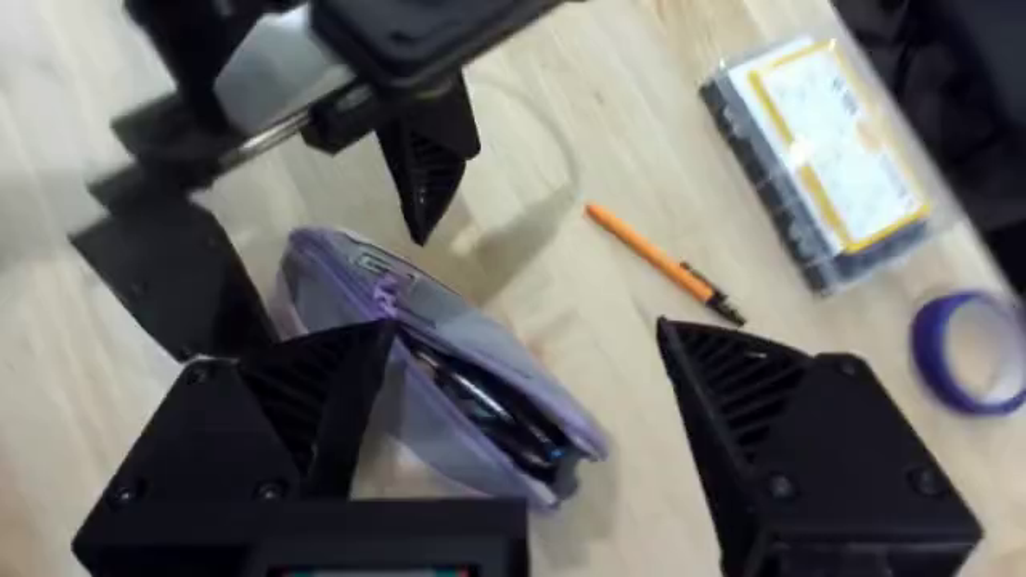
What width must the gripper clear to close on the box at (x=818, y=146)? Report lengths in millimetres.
The estimated width of the box at (x=818, y=146) is 115mm.
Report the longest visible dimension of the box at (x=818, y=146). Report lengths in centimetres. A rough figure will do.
In real life, the box at (x=818, y=146) is about 19cm long.
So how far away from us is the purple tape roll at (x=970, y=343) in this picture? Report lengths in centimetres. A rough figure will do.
The distance between the lens and the purple tape roll at (x=970, y=343) is 47cm.
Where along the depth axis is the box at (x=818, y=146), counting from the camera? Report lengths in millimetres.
The box at (x=818, y=146) appears at a camera distance of 450mm.
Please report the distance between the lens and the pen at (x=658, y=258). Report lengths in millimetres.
The camera sees the pen at (x=658, y=258) at a depth of 434mm.
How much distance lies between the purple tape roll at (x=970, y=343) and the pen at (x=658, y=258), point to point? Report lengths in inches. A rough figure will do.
distance from the purple tape roll at (x=970, y=343) to the pen at (x=658, y=258) is roughly 11in
